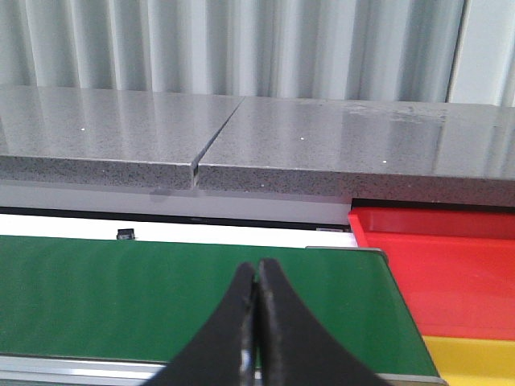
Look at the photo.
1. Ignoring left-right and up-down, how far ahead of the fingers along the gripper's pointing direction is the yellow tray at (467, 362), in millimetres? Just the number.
162
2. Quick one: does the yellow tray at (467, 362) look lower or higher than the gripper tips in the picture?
lower
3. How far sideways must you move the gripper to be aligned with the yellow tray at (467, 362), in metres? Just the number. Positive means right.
+0.173
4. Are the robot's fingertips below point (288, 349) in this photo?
no
